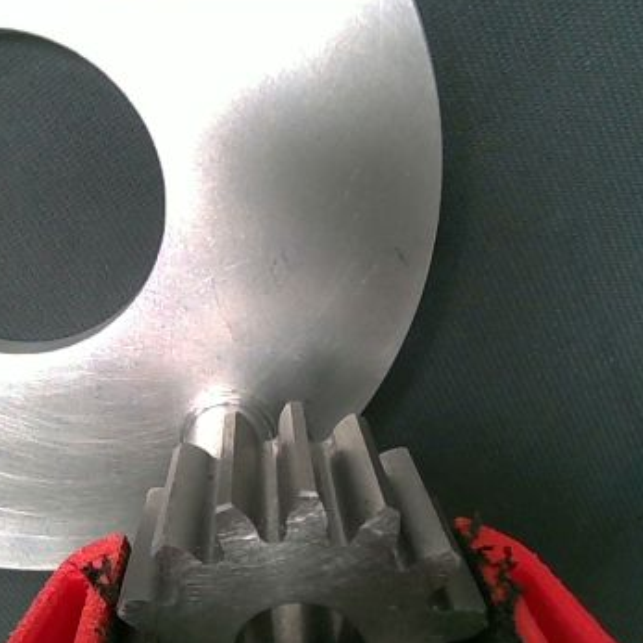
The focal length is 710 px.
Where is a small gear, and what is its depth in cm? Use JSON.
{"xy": [301, 590], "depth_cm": 7.5}
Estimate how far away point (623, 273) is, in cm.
12.5
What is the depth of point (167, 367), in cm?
12.1
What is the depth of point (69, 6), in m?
0.102
